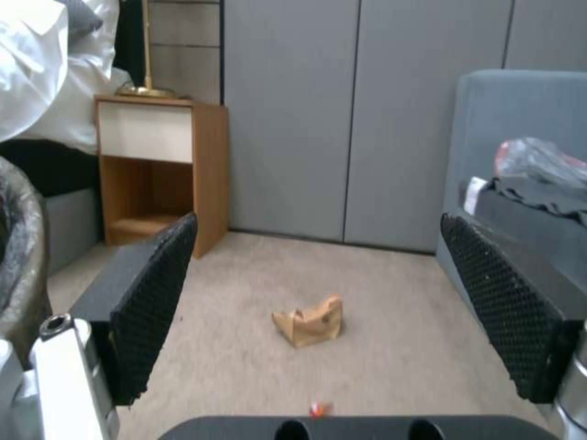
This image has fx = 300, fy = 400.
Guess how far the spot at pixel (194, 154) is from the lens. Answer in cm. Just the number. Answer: 106
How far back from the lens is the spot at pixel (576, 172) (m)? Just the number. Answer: 0.77
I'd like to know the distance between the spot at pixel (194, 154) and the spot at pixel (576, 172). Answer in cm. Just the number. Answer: 114
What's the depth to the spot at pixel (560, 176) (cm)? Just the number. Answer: 79
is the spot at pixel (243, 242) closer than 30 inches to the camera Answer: No.
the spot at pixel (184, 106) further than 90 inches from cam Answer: No.
